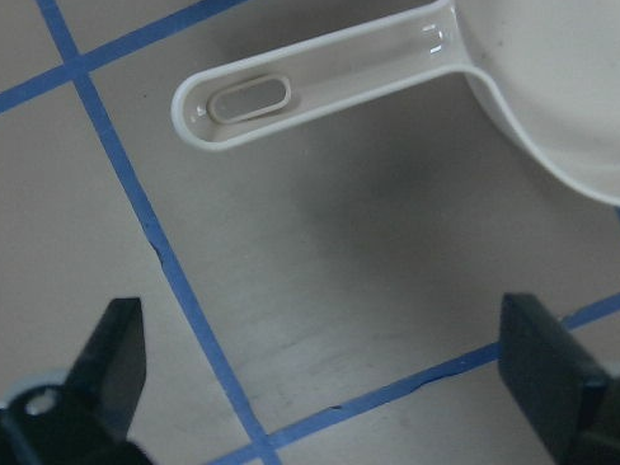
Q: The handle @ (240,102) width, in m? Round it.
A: 0.03 m.
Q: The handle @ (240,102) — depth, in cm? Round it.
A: 24 cm.
